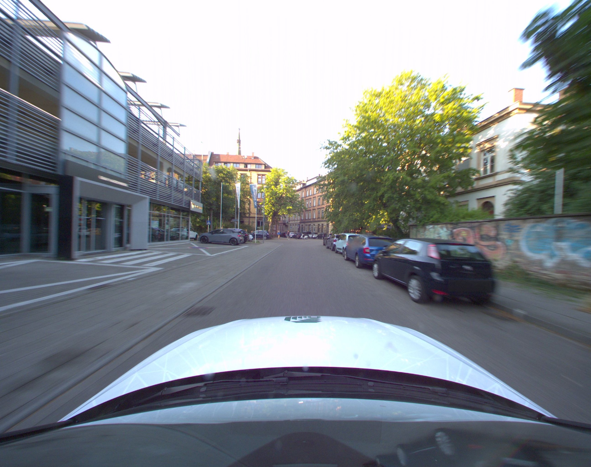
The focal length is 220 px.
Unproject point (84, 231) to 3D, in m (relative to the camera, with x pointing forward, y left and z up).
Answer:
(9.62, 9.38, 0.01)

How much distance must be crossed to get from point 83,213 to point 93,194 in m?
1.01

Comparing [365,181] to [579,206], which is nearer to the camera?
[579,206]

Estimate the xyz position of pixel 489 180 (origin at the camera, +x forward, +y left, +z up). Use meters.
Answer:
(16.17, -13.89, 3.75)

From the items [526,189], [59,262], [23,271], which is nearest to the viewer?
[23,271]

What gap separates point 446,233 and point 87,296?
45.7 feet

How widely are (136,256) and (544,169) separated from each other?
1467 cm

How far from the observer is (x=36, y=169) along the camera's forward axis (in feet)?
26.1

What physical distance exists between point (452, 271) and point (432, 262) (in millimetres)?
405

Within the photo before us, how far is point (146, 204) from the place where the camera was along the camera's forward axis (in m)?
12.6

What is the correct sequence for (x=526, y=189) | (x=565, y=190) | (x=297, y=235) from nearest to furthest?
(x=565, y=190) → (x=526, y=189) → (x=297, y=235)

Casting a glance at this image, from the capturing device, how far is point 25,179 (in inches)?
328

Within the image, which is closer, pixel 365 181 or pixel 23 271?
pixel 23 271

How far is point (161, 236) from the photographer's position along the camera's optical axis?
718 inches

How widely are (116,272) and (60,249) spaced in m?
3.03

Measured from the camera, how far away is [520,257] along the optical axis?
7537 mm

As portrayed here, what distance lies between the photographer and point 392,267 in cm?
629

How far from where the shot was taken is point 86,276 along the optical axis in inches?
254

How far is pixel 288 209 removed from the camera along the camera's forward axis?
45.8 metres

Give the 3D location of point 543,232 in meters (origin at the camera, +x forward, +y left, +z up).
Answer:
(6.89, -7.58, -0.02)

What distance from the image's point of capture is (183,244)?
1868cm

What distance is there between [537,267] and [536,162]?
3.75m

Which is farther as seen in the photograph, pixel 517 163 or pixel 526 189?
pixel 526 189
